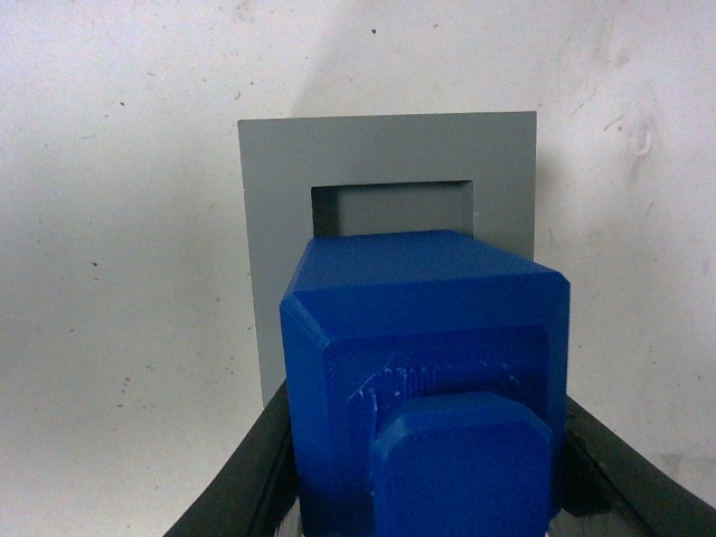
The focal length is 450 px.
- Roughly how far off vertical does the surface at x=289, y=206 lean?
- 88 degrees
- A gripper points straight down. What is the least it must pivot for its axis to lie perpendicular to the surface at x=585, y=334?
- 0 degrees
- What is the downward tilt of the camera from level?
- 81 degrees
